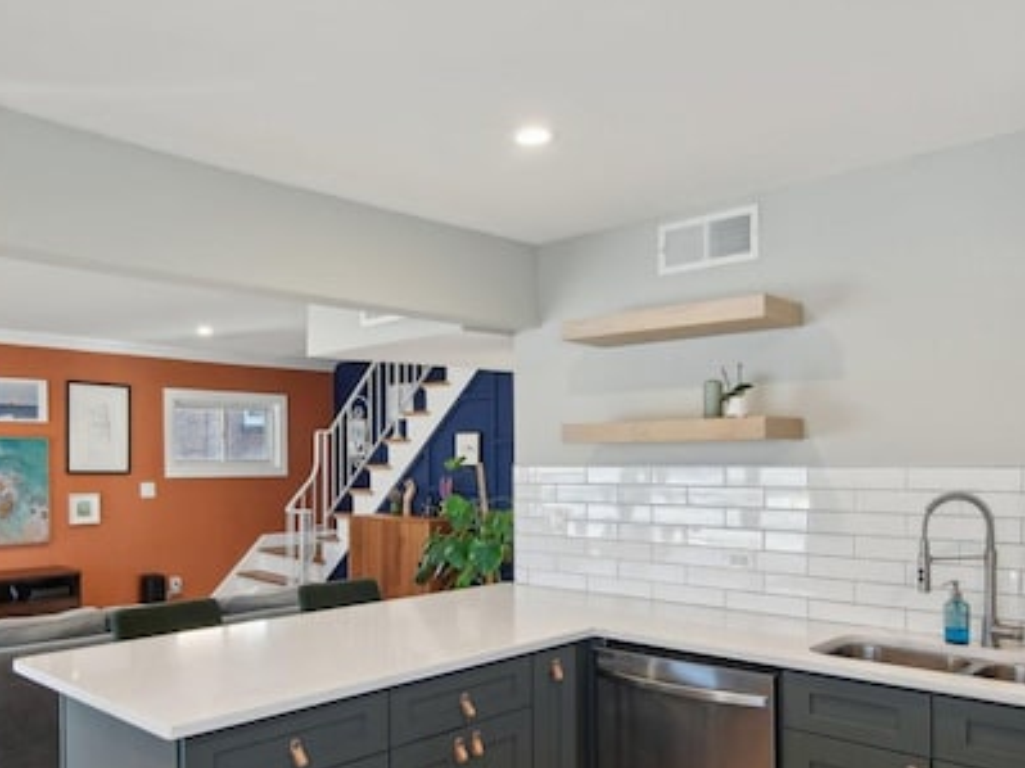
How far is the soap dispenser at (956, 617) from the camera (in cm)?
267.8
